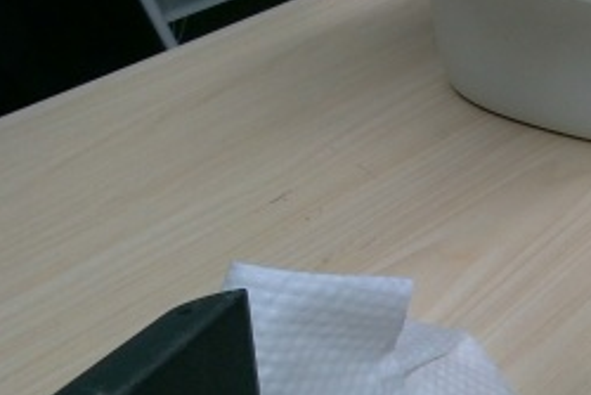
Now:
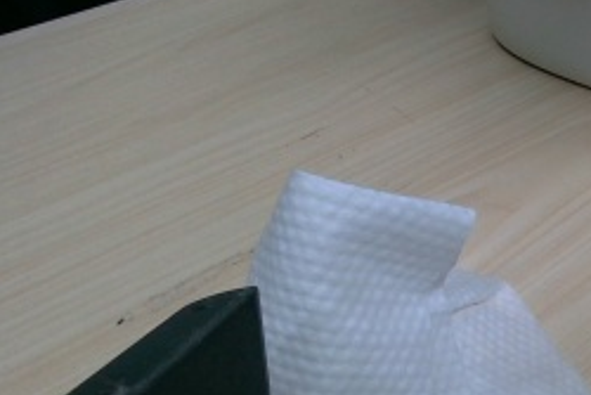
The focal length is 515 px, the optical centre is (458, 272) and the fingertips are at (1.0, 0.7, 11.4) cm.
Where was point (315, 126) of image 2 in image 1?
[283, 189]
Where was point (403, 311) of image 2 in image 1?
[352, 381]
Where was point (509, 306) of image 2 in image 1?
[470, 357]
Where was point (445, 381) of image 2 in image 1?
out of view
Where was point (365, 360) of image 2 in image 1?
out of view
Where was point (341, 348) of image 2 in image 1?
out of view
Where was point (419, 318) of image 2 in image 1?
[370, 385]
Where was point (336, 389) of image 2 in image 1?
out of view
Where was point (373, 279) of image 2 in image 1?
[318, 355]
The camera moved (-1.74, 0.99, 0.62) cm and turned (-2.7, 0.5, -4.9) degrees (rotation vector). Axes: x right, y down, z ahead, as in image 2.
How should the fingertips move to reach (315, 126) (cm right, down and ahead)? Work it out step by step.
In image 1: (283, 189)
Lens distortion: small
Corrected for the turn = (283, 189) rotated by (2.7, -0.5, 4.9) degrees = (285, 149)
Disparity in x = 285 - 315 = -30 px
Pixels from centre = 285 - 458 = -173 px
Depth = (focal length × move right - pixels from centre × move ahead) / disparity = (515 × (-1.74) - (-173) × 0.62) / (-30) = (-896.1 - (-107.26)) / (-30) = -788.84 / (-30) = 26.3 cm
Right of the camera = (x - centre x) × depth / focal length = (315 - 458) × 26.3 / 515 = -7.3 cm
Down from the camera = (y - centre y) × depth / focal length = (126 - 272) × 26.3 / 515 = -7.5 cm
Offset = (right, down, depth) - fingertips = (-7.3, -7.5, 26.3) - (1.0, 0.7, 11.4) = (-8.3, -8.2, 14.9) cm
Would closing now pinch that exact spot? no
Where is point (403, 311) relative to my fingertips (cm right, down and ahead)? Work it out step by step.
In image 1: (352, 381)
Lens distortion: small
Corrected for the turn = (352, 381) rotated by (2.7, -0.5, 4.9) degrees = (340, 347)
Disparity in x = 340 - 403 = -63 px
Pixels from centre = 340 - 458 = -118 px
Depth = (focal length × move right - pixels from centre × move ahead) / disparity = (515 × (-1.74) - (-118) × 0.62) / (-63) = (-896.1 - (-73.16)) / (-63) = -822.94 / (-63) = 13.1 cm
Right of the camera = (x - centre x) × depth / focal length = (403 - 458) × 13.1 / 515 = -1.4 cm
Down from the camera = (y - centre y) × depth / focal length = (311 - 272) × 13.1 / 515 = 1.0 cm
Offset = (right, down, depth) - fingertips = (-1.4, 1.0, 13.1) - (1.0, 0.7, 11.4) = (-2.4, 0.3, 1.7) cm
Would closing now pinch that exact spot? no
